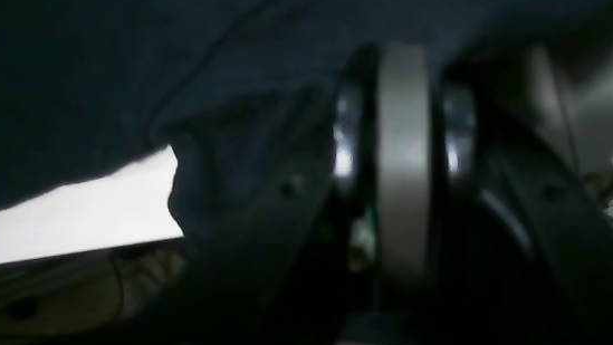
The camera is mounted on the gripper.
Q1. What depth would a depth sensor at the camera report for the surface at x=554, y=85? Tell me briefly.
A1. The range from the camera to the surface at x=554, y=85 is 5.4 inches.

Q2. How far is the surface at x=606, y=80 from me, looking through this camera? Tell me briefly.
A2. The surface at x=606, y=80 lies at roughly 5.1 inches from the camera.

Q3. How far into the scene is the surface at x=519, y=188, counting from the camera? Tell me briefly.
A3. The surface at x=519, y=188 lies at roughly 3.2 inches from the camera.

Q4. distance the surface at x=554, y=85 and the surface at x=98, y=184
Tell me briefly.
A4. The estimated distance from the surface at x=98, y=184 to the surface at x=554, y=85 is 6.7 inches.

Q5. More than 6 inches between the camera and the surface at x=60, y=212? Write 1 for yes and 0 for no.
A5. 1

